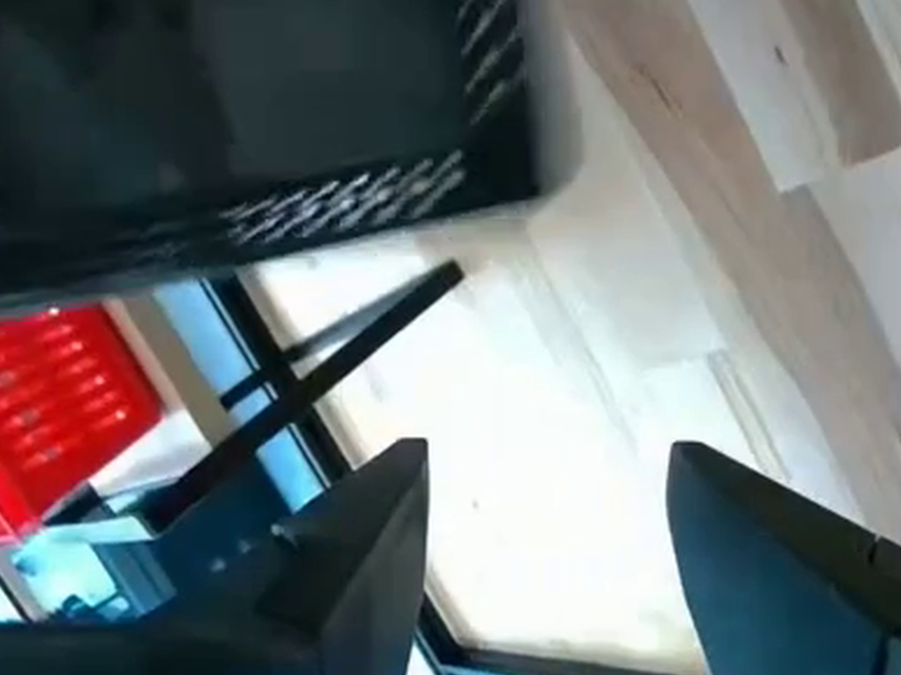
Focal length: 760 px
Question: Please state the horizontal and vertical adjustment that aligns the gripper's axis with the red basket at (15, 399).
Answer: 6.6 in to the left; 1.8 in down.

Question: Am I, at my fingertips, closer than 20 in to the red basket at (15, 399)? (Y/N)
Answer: Y.

